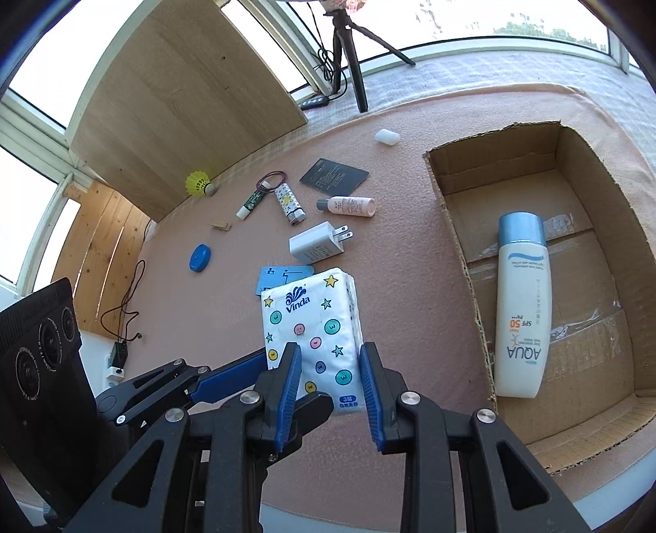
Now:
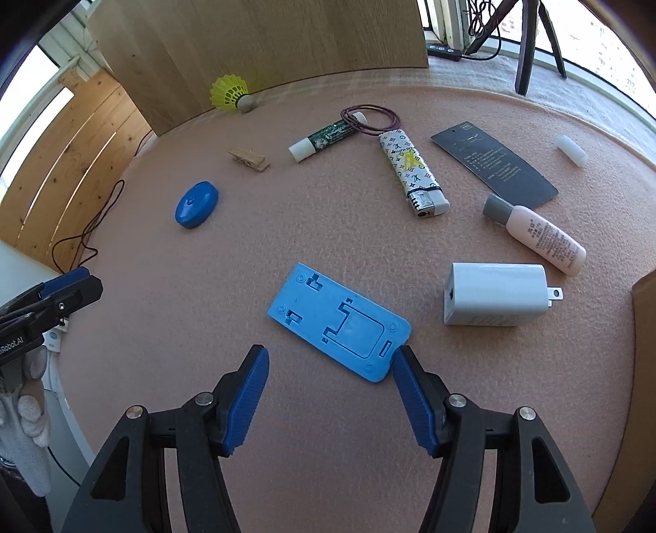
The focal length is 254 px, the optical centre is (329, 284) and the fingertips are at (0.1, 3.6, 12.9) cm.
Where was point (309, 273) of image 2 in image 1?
[267, 268]
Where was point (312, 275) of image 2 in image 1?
[268, 268]
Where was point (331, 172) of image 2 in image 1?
[259, 219]
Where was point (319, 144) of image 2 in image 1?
[250, 207]
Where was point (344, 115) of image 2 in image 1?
[257, 186]
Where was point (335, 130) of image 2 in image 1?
[255, 197]
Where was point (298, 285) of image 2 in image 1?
[265, 275]
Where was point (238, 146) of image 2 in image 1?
[213, 219]
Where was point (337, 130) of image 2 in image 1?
[256, 196]
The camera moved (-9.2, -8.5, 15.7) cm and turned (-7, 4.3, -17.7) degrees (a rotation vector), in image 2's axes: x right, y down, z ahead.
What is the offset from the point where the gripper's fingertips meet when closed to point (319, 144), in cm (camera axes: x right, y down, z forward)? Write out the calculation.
Same point in image 1: (250, 207)
Lens distortion: too large to triangulate
Depth ≈ 18.6 cm
Right of the camera ≈ -0.8 cm
Down from the camera ≈ -11.6 cm
Offset = (right, down, depth) - fingertips = (-0.8, -11.6, 18.6) - (0.1, 3.6, 12.9) = (-0.9, -15.2, 5.7) cm
Would the fingertips close on that exact spot? no
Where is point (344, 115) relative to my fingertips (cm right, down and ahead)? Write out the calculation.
Same point in image 1: (257, 186)
Lens distortion: too large to triangulate
Depth ≈ 18.2 cm
Right of the camera ≈ 1.3 cm
Down from the camera ≈ -14.6 cm
Offset = (right, down, depth) - fingertips = (1.3, -14.6, 18.2) - (0.1, 3.6, 12.9) = (1.2, -18.2, 5.3) cm
Would the fingertips close on that exact spot? no
